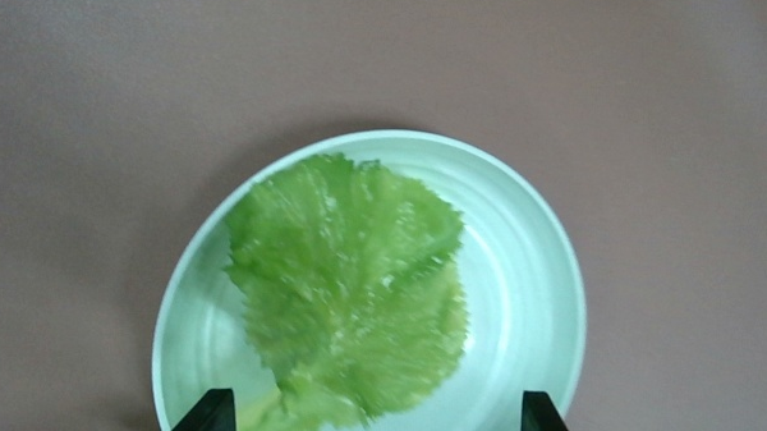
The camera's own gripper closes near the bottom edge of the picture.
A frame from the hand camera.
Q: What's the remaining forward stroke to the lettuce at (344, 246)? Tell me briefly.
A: Still 5.7 centimeters.
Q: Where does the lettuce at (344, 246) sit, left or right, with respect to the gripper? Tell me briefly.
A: Left, judging by the image.
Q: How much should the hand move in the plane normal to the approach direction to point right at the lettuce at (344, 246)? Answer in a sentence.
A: Move the gripper 1.8 centimeters left and 5.1 centimeters up.
